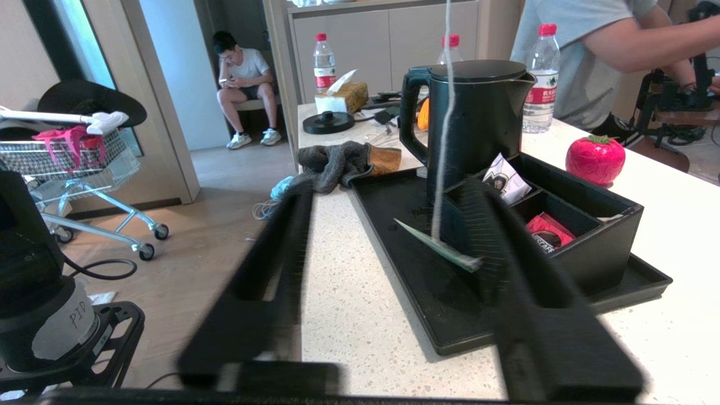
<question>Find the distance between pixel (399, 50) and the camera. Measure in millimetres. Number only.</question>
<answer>2072</answer>
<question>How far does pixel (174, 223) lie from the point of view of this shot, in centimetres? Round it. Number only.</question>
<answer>237</answer>
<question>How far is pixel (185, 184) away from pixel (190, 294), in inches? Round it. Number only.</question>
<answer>41</answer>
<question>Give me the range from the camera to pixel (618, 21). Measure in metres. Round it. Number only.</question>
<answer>0.86</answer>
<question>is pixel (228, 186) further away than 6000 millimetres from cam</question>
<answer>no</answer>
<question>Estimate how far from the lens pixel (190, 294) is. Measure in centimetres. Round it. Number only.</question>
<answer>171</answer>
